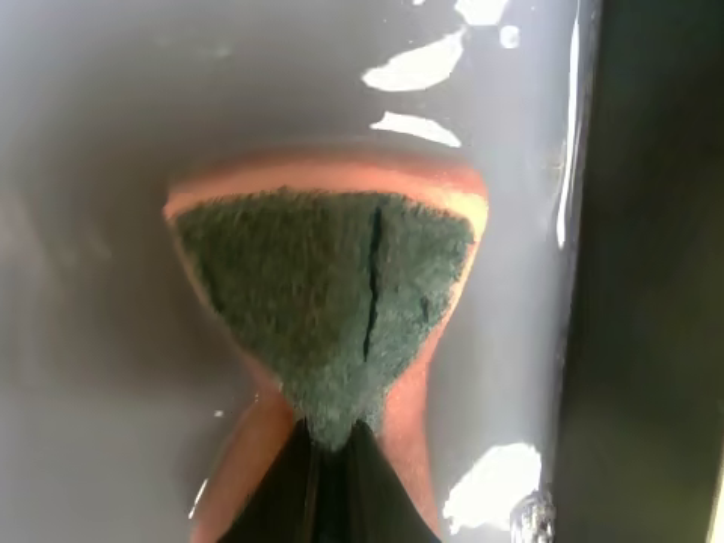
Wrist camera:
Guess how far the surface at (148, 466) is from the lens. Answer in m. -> 0.106
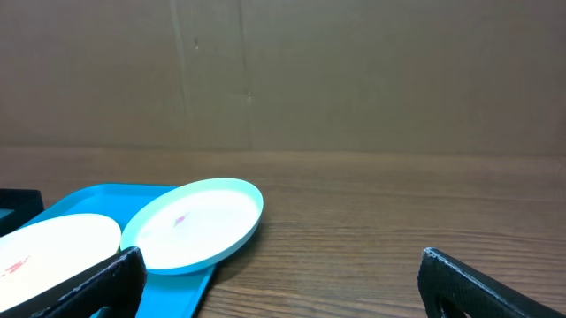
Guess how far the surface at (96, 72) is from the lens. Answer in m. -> 0.652
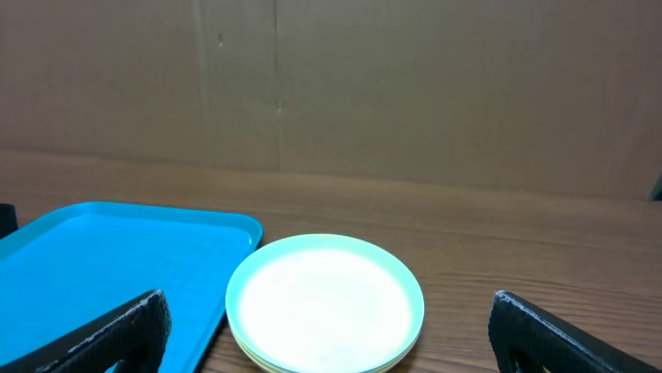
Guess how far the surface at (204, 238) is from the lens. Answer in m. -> 0.436
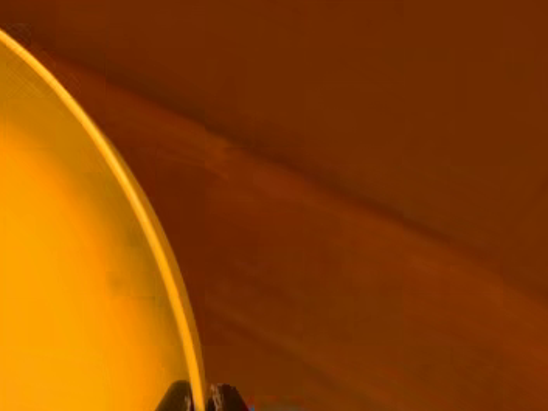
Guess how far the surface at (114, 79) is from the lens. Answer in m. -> 0.490
